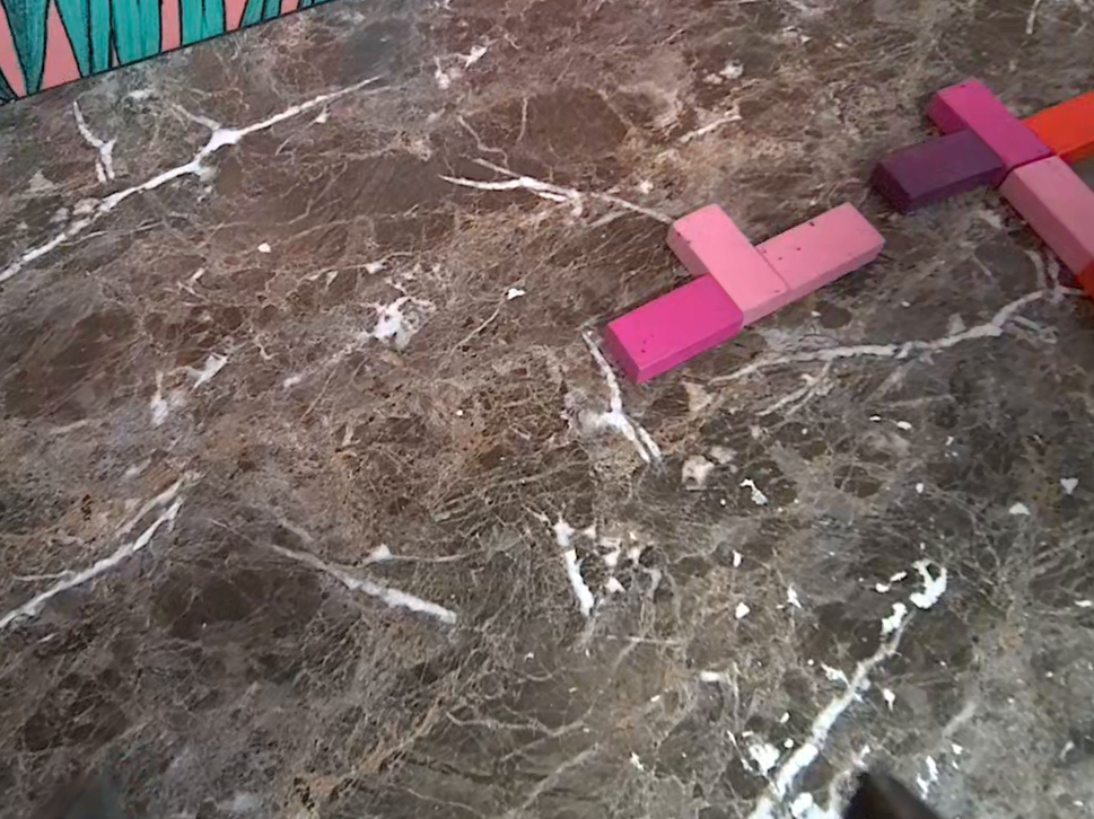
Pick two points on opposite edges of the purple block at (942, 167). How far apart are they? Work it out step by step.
Actual size ~ 6.7 cm
Edges: (876, 188), (994, 152)
Apparent size = sqrt((994 - 876)**2 + (188 - 152)**2) = 123 px
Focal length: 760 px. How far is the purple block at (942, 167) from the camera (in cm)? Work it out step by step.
Depth = focal length * actual size / apparent size = 760 * 6.7 / 123 = 41.4 cm
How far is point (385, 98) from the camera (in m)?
0.461
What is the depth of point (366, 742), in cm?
28.9
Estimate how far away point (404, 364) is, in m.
0.371
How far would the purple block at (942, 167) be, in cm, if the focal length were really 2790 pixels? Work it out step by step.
Depth = focal length * actual size / apparent size = 2790 * 6.7 / 123 = 152.0 cm
